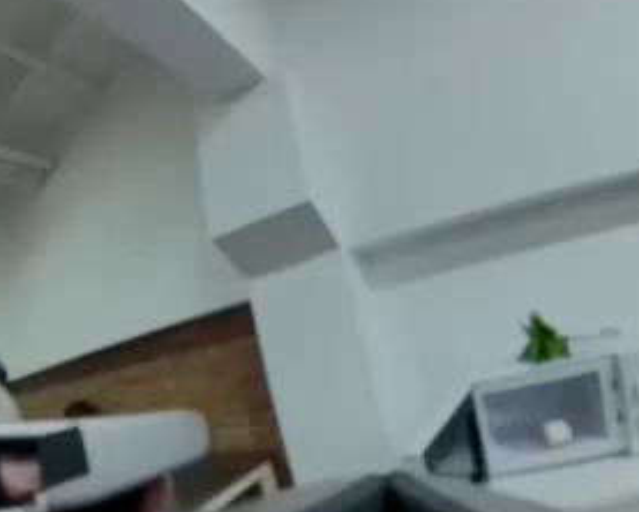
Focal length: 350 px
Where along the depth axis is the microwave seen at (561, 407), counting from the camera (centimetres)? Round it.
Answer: 65 centimetres
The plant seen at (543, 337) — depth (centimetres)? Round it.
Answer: 68 centimetres
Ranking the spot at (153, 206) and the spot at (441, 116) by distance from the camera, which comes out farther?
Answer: the spot at (153, 206)
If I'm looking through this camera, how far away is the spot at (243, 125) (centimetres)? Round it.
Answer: 119 centimetres
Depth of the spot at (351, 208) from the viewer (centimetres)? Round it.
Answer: 116 centimetres
